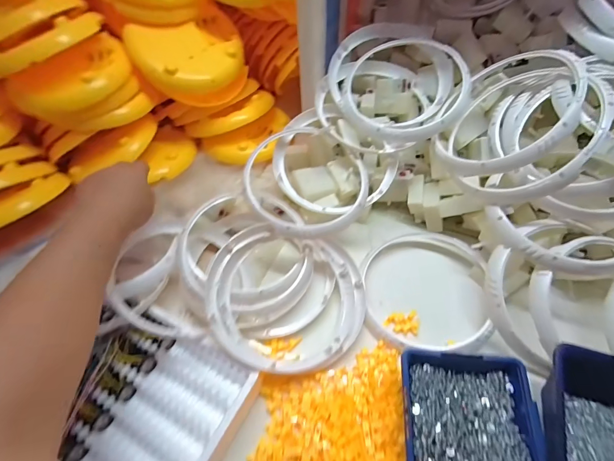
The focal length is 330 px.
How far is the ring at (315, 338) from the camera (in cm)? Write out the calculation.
Edge pixels: (205, 299), (365, 299)
Physical size: about 20.2 cm
Size in the image = 365 - 205 = 160 px
Distance = focal length * physical size / size in the image = 330 * 20.2 / 160 = 41.7 cm
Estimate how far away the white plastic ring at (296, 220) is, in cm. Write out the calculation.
Edge pixels: (242, 181), (368, 181)
Physical size: about 18.0 cm
Size in the image = 368 - 242 = 126 px
Distance = focal length * physical size / size in the image = 330 * 18.0 / 126 = 47.1 cm
